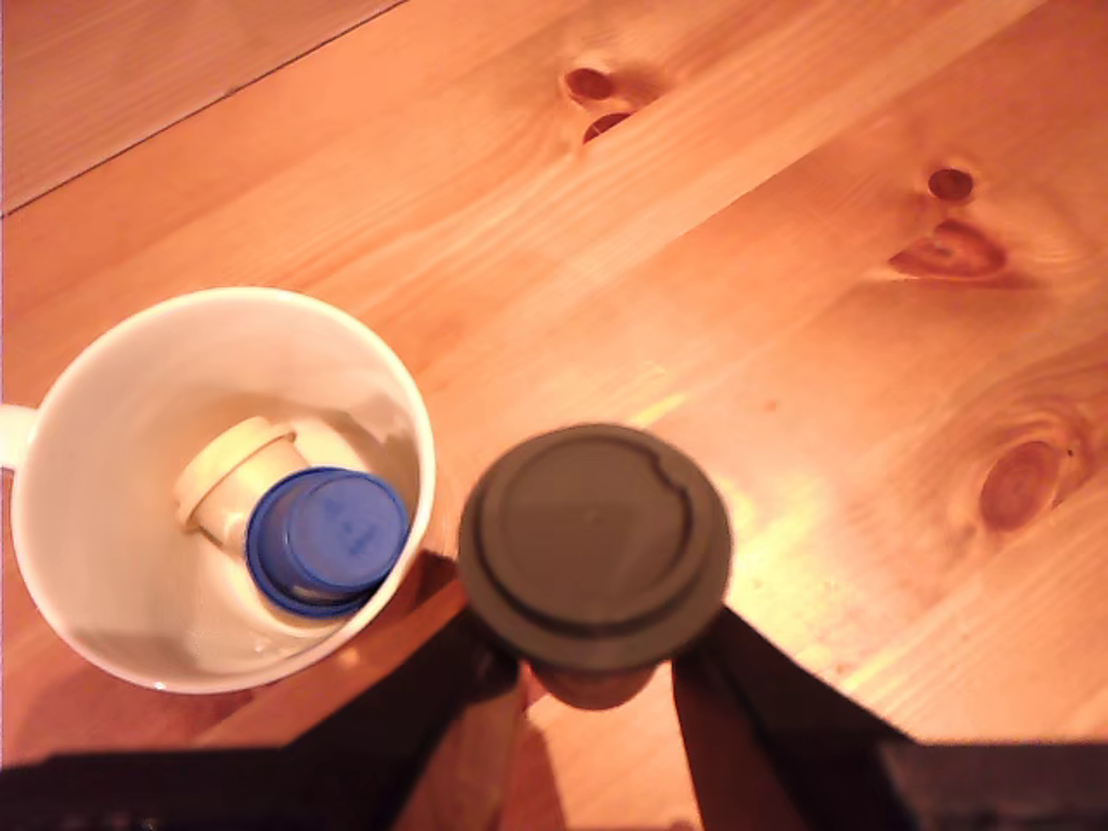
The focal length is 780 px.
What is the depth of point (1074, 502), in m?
0.240
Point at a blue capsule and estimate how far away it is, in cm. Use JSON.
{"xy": [326, 539], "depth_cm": 15.4}
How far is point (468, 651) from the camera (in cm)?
9.9
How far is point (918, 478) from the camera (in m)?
0.240
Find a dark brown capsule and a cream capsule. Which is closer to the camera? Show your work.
Dark brown capsule: pixel (598, 547), depth: about 8.6 cm
Cream capsule: pixel (234, 480), depth: about 19.1 cm
Depths: 8.6 < 19.1
Closer to the camera: dark brown capsule
